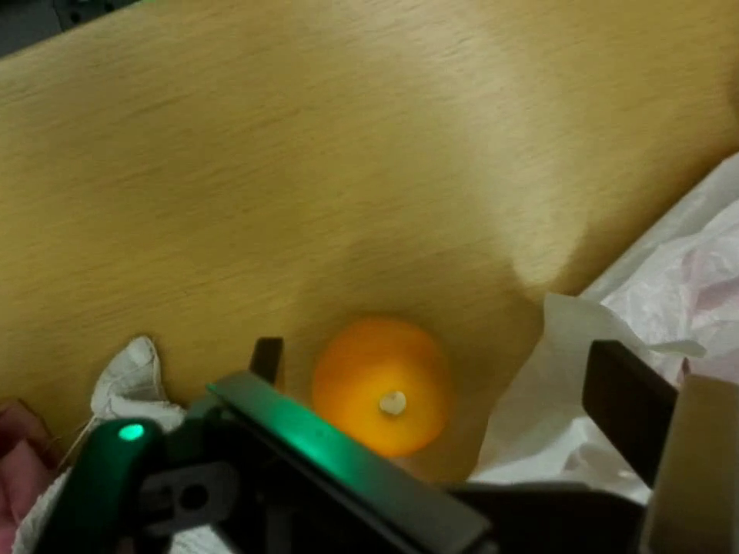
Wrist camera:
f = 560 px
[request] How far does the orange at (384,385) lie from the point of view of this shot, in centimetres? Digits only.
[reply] 27.8
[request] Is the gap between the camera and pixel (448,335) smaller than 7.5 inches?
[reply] No.
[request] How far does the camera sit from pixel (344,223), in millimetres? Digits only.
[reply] 311
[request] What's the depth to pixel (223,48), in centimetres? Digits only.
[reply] 28.2
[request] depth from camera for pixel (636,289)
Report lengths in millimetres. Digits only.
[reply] 331
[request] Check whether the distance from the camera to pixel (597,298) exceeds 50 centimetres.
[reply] No.
